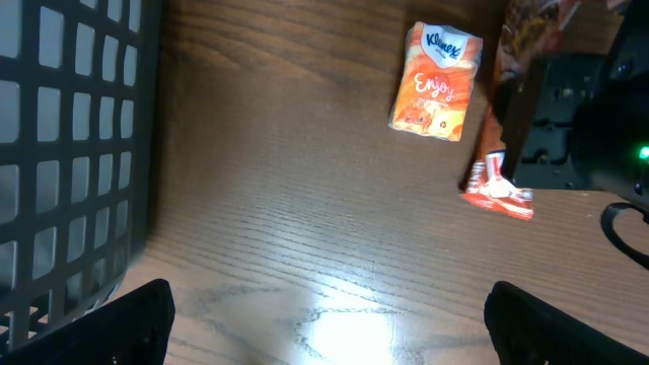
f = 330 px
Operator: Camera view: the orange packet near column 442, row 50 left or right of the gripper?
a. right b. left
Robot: a
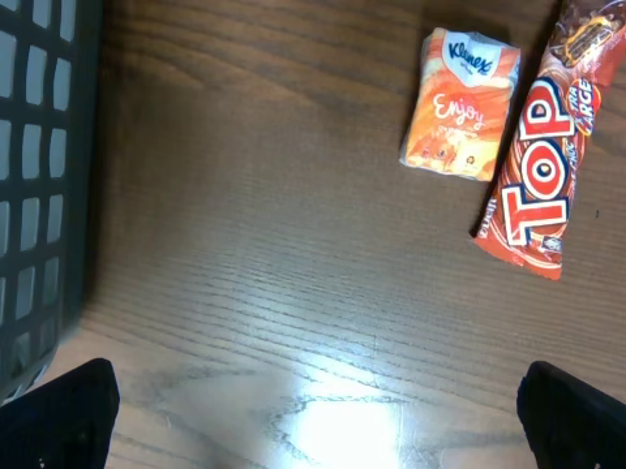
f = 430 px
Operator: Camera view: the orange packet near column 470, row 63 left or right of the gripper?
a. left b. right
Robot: b
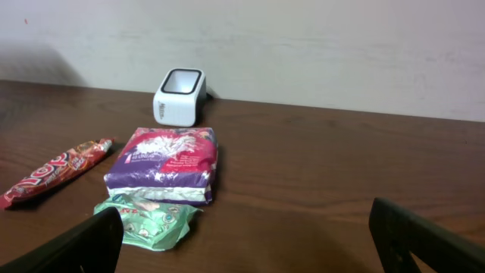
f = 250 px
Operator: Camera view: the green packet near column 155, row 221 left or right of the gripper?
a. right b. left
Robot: b
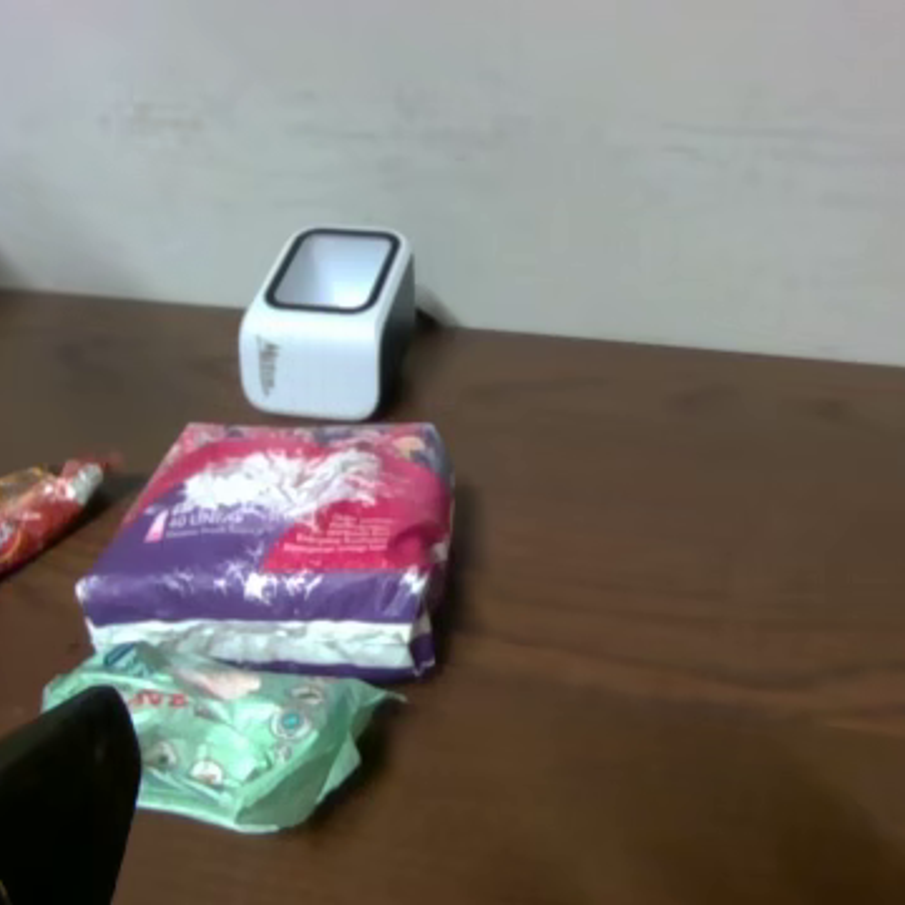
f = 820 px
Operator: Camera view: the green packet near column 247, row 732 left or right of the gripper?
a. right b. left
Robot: b
